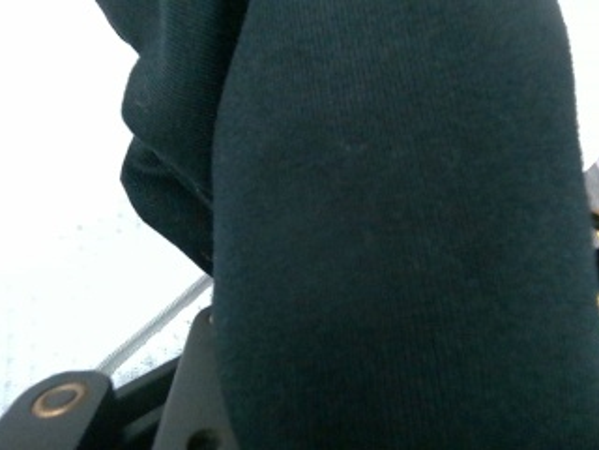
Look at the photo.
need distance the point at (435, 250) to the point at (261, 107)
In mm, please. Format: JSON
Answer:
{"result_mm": 33}
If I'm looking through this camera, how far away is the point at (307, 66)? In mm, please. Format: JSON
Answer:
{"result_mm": 59}
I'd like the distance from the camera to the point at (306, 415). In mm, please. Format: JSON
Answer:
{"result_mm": 56}
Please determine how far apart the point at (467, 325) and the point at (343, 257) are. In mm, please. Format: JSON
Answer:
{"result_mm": 19}
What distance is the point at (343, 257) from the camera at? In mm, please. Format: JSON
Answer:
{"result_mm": 56}
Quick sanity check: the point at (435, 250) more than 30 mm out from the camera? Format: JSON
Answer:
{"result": true}
